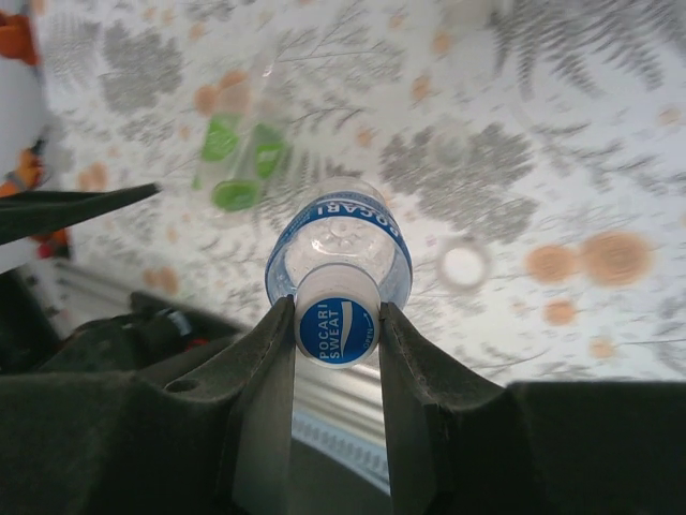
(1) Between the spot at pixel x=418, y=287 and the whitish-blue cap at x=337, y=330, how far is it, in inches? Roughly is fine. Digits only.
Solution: 10
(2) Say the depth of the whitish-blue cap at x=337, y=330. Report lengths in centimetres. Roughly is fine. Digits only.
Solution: 14
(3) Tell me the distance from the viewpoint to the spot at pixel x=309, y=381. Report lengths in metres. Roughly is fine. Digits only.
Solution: 0.47
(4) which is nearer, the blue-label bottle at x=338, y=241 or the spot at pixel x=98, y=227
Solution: blue-label bottle at x=338, y=241
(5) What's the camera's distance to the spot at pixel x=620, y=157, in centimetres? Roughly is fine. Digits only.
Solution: 27
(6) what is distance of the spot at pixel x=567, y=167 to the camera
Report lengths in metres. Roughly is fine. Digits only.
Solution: 0.29
